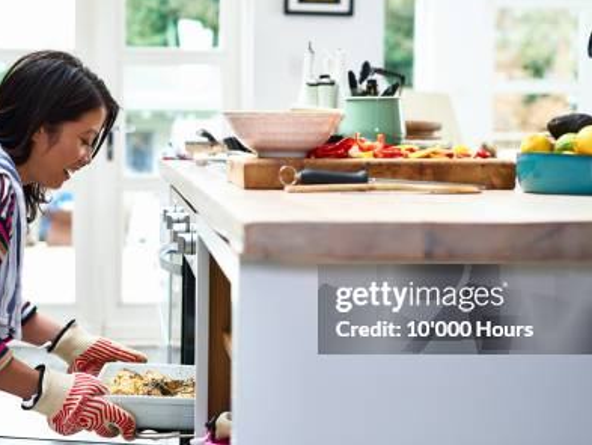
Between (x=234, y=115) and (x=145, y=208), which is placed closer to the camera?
(x=234, y=115)

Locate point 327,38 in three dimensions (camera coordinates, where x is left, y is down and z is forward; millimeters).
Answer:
(-151, -883, 5071)

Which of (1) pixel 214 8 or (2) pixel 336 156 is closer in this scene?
(2) pixel 336 156

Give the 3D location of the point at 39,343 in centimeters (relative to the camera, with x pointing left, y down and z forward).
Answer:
(54, 26, 222)

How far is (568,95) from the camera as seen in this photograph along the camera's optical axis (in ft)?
21.1

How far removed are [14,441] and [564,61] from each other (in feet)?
15.9

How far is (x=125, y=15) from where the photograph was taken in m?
5.23

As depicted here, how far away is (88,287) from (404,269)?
4.31 meters

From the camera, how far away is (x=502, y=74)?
6.34 meters

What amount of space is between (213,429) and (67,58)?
0.69 meters

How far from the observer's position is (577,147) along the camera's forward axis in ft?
5.35

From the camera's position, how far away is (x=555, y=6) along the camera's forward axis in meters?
6.23

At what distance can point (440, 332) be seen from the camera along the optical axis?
3.83 ft

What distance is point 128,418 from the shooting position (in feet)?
5.92

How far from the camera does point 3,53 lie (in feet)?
16.9

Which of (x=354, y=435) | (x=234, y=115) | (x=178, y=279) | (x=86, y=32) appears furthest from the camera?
(x=86, y=32)

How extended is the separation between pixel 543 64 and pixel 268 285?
5544mm

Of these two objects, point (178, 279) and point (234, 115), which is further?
point (178, 279)

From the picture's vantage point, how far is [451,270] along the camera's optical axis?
1.16 meters

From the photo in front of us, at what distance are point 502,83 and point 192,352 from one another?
420 cm

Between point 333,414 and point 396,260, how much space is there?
18cm

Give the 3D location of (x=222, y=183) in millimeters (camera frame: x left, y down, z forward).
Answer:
(124, -66, 1770)

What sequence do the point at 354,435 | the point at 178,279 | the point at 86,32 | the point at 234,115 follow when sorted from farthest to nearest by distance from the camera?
1. the point at 86,32
2. the point at 178,279
3. the point at 234,115
4. the point at 354,435
